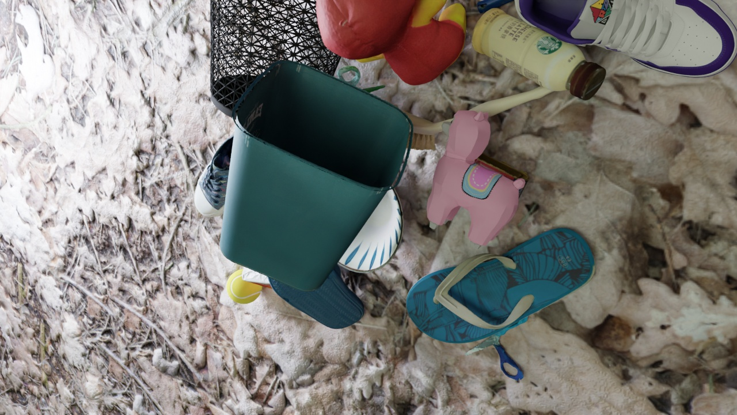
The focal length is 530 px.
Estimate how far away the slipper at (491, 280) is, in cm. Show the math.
Edge pixels: (412, 321), (593, 254)
True size parallel to the image plane: about 27.1 cm
Size in the image = sqrt((593 - 412)^2 + (321 - 254)^2) = 193 px
Depth = focal length * true size / size in the image = 530 * 27.1 / 193 = 74.4 cm
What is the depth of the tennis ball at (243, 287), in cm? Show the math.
Edge pixels: (228, 277), (256, 299)
True size parallel to the image plane: about 6.6 cm
Size in the image = sqrt((256 - 228)^2 + (299 - 277)^2) = 36 px
Depth = focal length * true size / size in the image = 530 * 6.6 / 36 = 97.2 cm
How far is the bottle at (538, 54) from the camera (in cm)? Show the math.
Edge pixels: (475, 25), (601, 85)
True size parallel to the image plane: about 16.6 cm
Size in the image = sqrt((601 - 475)^2 + (85 - 25)^2) = 140 px
Depth = focal length * true size / size in the image = 530 * 16.6 / 140 = 62.8 cm
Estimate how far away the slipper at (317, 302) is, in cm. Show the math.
Edge pixels: (269, 278), (364, 312)
True size parallel to the image plane: about 16.4 cm
Size in the image = sqrt((364 - 269)^2 + (312 - 278)^2) = 101 px
Depth = focal length * true size / size in the image = 530 * 16.4 / 101 = 86.1 cm
